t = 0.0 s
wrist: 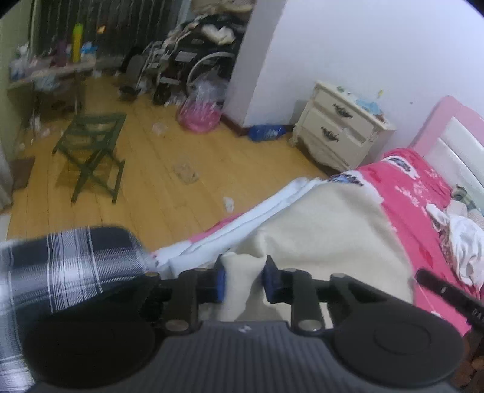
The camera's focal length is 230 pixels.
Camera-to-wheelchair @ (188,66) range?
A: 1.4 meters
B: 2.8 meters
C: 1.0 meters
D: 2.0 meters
A
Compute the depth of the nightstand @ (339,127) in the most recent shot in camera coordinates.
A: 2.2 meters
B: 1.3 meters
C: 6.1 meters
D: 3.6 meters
B
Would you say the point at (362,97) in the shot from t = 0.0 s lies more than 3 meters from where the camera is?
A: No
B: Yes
A
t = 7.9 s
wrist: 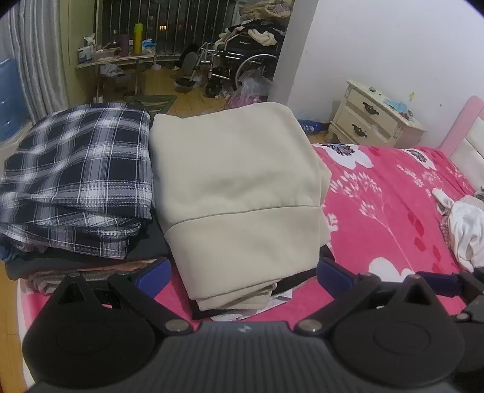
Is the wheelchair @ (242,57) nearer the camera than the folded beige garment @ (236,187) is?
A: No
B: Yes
A
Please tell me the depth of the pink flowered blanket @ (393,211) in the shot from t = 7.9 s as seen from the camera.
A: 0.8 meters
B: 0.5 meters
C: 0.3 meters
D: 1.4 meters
B
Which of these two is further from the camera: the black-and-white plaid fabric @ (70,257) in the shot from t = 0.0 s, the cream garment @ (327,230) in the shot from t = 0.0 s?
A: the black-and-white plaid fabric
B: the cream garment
B
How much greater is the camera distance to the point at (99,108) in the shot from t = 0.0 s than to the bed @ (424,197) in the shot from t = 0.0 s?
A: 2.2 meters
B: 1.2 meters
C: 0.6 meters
C
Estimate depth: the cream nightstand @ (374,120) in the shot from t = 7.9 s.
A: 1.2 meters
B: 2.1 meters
A
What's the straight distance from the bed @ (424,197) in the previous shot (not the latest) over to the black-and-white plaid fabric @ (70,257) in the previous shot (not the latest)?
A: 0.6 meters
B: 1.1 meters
B
